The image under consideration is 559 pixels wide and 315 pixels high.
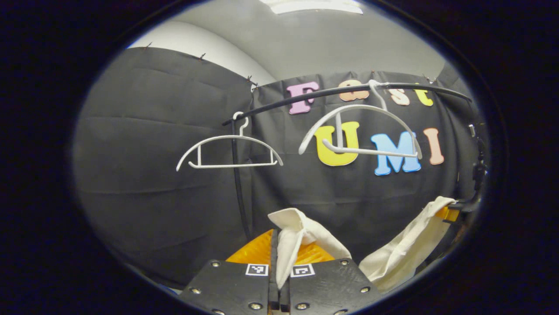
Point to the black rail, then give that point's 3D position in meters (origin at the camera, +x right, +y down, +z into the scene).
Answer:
(306, 95), at (0.070, -0.186, 0.320)

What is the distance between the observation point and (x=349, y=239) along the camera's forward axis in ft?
2.194

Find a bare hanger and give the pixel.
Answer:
[360,131]

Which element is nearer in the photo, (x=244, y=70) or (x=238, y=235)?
(x=238, y=235)

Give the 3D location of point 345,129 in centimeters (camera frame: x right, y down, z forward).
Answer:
(44.5, -22.8, 83.9)

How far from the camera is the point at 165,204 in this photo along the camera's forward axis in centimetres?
54.3

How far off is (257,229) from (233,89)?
1409 millimetres

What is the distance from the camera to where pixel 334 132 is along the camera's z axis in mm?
870

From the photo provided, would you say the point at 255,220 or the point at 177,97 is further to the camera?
the point at 255,220

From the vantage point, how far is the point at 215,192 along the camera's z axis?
83.2 cm

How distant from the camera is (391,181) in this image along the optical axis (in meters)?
0.621

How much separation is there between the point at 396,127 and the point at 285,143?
82.0cm

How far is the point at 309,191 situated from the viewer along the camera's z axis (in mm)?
879

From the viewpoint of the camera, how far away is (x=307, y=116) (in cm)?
100.1

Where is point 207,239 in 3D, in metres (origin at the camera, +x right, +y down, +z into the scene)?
(-0.480, 0.607, 0.705)

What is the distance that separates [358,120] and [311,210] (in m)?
0.753

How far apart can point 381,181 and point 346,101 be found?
0.686m

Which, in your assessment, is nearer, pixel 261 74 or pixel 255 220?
pixel 255 220

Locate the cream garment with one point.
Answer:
(296, 236)

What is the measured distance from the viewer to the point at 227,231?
32.74 inches
